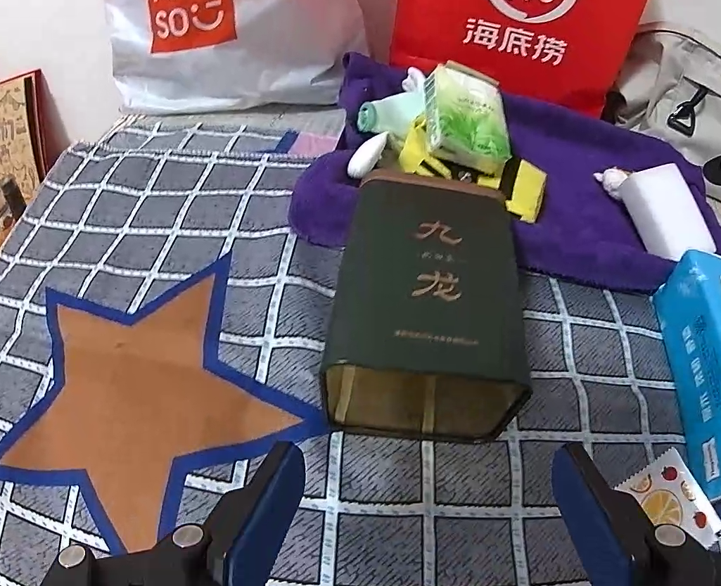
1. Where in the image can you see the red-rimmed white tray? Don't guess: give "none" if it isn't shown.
none
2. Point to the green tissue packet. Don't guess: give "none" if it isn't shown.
(468,124)
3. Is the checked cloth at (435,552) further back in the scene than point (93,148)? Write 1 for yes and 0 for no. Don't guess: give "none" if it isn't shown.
0
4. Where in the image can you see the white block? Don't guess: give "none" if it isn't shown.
(667,207)
